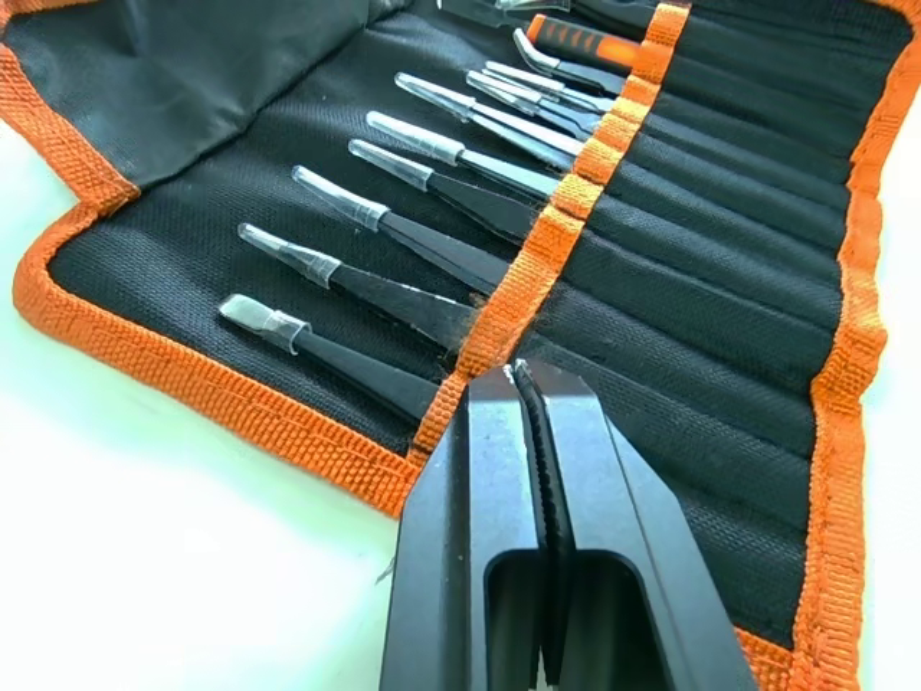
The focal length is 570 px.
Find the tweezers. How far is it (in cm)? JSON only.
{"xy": [405, 392], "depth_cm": 10.5}
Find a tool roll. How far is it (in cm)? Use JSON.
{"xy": [692, 269], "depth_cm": 12.6}
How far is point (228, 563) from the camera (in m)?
0.090
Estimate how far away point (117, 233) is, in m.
0.116
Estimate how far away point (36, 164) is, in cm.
11.8
